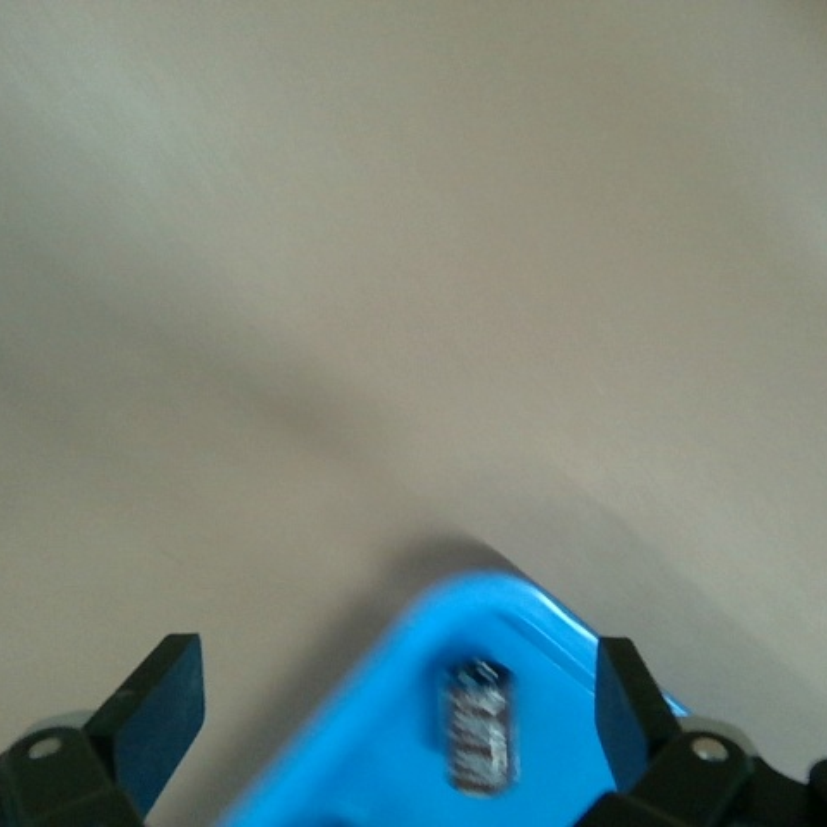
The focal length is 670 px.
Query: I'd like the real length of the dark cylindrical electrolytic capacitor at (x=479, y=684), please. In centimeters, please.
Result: roughly 5.4 cm
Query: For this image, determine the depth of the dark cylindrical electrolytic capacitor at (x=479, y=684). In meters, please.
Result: roughly 0.277 m
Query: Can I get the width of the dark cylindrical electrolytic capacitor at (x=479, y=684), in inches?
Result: roughly 1.1 in
